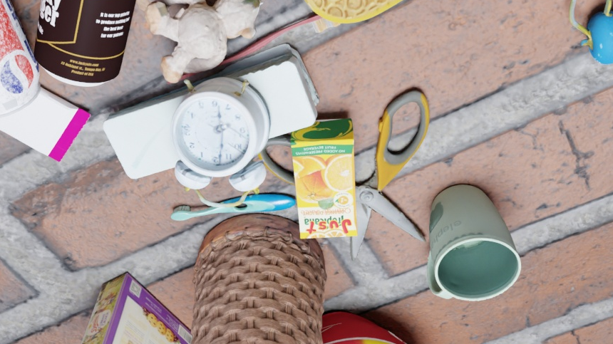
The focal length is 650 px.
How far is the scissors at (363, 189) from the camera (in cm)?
68.3
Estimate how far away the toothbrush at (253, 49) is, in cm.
59.8
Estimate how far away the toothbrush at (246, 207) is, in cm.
70.4
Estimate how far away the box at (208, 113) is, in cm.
61.7
